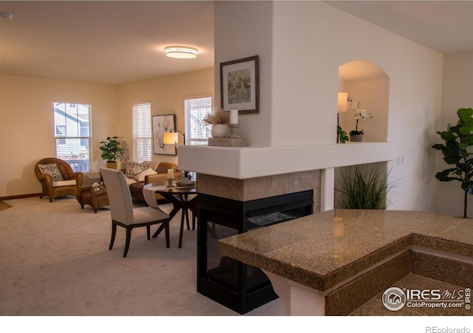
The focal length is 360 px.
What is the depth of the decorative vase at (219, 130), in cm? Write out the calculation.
Opposite edges: (211, 130), (229, 130)
True span ≈ 14.7 cm
Span in pixels = 229 - 211 = 18 px
Distance from the camera = focal length × true span / span in pixels = 360 × 14.7 / 18 = 294.0 cm
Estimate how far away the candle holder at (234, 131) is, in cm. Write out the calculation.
Opposite edges: (234, 123), (234, 138)
True span ≈ 11.7 cm
Span in pixels = 138 - 123 = 15 px
Distance from the camera = focal length × true span / span in pixels = 360 × 11.7 / 15 = 280.8 cm
